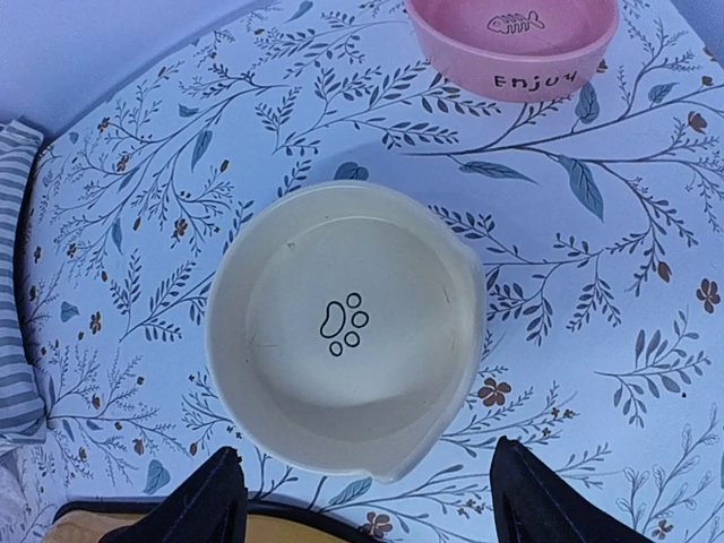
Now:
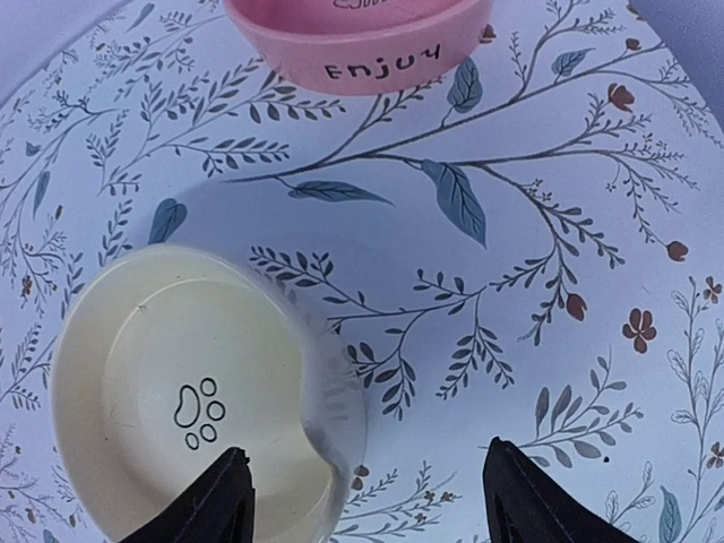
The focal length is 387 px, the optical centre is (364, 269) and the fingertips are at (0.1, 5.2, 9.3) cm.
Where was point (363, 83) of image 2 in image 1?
[518, 92]
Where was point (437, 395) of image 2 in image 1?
[567, 327]
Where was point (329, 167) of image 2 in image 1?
[490, 153]
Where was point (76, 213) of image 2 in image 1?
[246, 167]
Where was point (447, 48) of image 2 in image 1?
[579, 74]
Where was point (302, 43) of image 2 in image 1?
[484, 57]
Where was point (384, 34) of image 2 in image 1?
[543, 59]
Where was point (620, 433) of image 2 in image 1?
[694, 375]
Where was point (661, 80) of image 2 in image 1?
out of view
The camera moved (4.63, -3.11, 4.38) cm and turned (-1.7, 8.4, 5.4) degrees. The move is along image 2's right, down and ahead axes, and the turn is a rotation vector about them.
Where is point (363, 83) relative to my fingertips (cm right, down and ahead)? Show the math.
In image 1: (518, 92)
Lens distortion: too large to triangulate
Depth ≈ 14.5 cm
Right of the camera ≈ 0.0 cm
Down from the camera ≈ -7.6 cm
From the fingertips = (right, down, depth) − fingertips = (0.0, -7.6, 14.5) − (0.1, 5.2, 9.3) = (-0.1, -12.8, 5.2) cm
Between the fingers? no
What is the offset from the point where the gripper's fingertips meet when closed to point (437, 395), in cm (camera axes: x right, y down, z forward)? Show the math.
In image 1: (567, 327)
Lens distortion: large, but it mostly cancels out here
Without the rotation = (567, 327) rotated by (1.7, -8.4, -5.4) degrees = (503, 297)
Disparity in y = 297 − 395 = -98 px
Pixels from centre = 297 − 269 = 28 px
Depth = (focal length × move down − pixels from centre × move ahead) / disparity = (387 × (-3.11) − 28 × 4.38) / (-98) = (-1203.57 − 122.64) / (-98) = -1326.21 / (-98) = 13.5 cm
Right of the camera ≈ 2.7 cm
Down from the camera ≈ 4.6 cm
From the fingertips = (right, down, depth) − fingertips = (2.7, 4.6, 13.5) − (0.1, 5.2, 9.3) = (2.6, -0.6, 4.2) cm
Between the fingers? no
